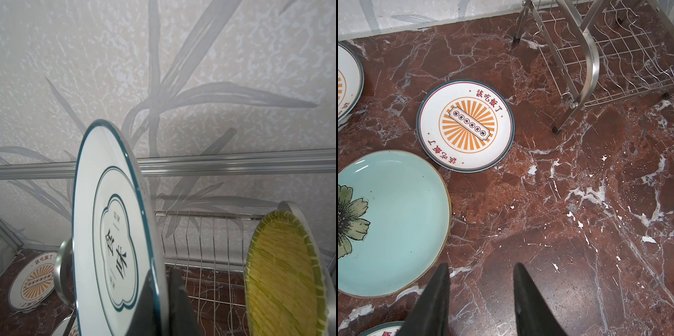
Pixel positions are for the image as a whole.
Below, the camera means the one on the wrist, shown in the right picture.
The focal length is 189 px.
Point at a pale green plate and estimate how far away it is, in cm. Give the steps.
Pixel: (385, 224)
Edge pixels: (339, 171), (420, 276)
Span in pixels = sqrt((420 - 339)^2 + (276 - 171)^2) = 133 px
Real span: about 19.5 cm
Depth = focal length * real span / span in pixels = 189 * 19.5 / 133 = 27.7 cm
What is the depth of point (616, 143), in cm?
40.0
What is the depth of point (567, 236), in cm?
33.0
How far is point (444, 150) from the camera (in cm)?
34.0
